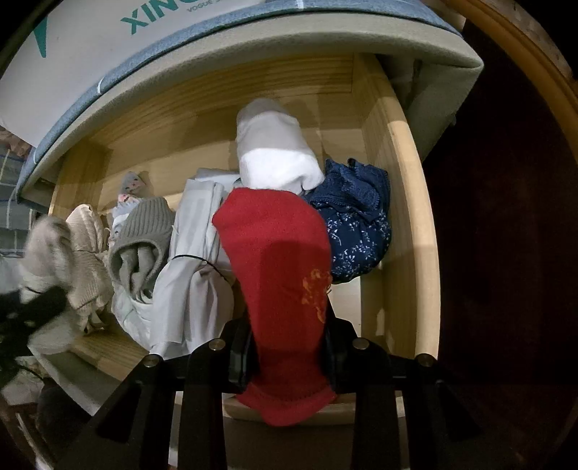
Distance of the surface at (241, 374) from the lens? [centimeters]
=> 6.5 centimeters
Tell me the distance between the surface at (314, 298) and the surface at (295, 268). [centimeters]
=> 1.4 centimeters
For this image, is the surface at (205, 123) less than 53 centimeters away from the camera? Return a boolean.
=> true
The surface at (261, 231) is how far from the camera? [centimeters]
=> 8.7 centimeters
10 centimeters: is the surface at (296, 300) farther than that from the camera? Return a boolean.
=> false
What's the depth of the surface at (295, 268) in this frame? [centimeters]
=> 8.4 centimeters
